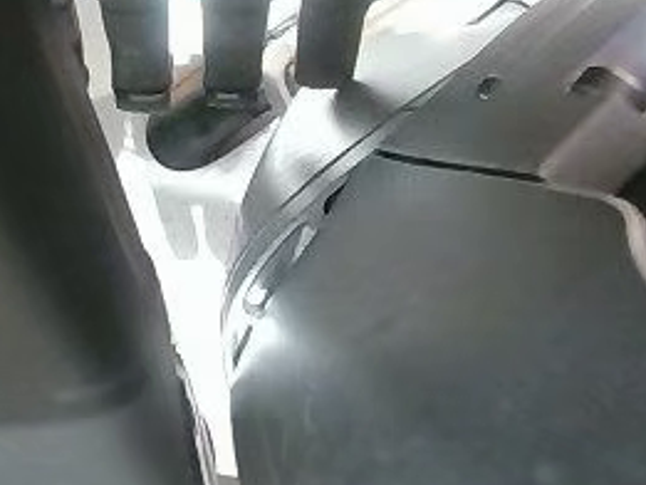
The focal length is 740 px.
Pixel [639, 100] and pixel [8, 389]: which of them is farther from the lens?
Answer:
pixel [639, 100]
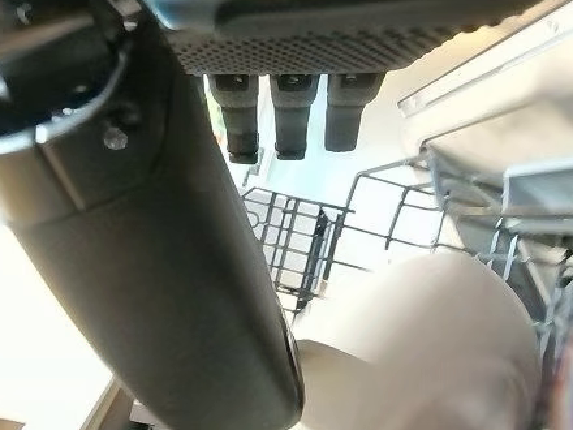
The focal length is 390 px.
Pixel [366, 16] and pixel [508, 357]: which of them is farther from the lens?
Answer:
pixel [508, 357]
